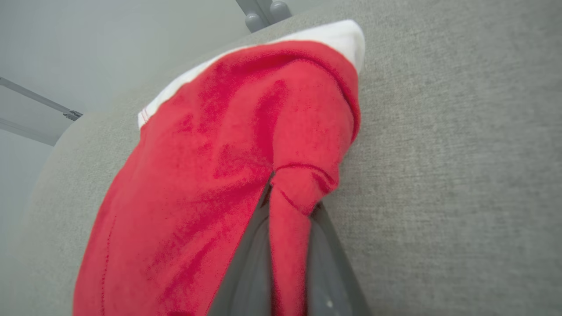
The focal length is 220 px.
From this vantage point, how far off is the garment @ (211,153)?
~0.114 metres
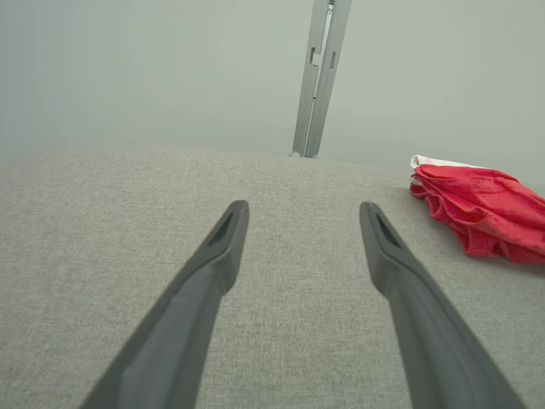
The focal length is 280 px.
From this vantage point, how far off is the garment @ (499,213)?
~0.258 metres
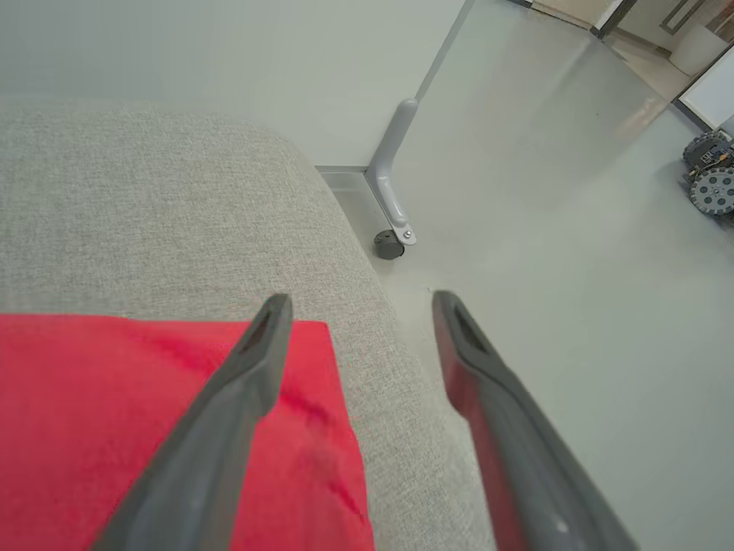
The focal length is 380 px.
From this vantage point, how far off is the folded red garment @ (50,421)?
~0.114 metres
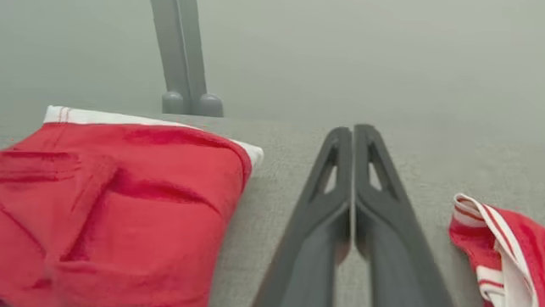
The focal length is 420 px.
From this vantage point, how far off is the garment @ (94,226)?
~0.244 metres
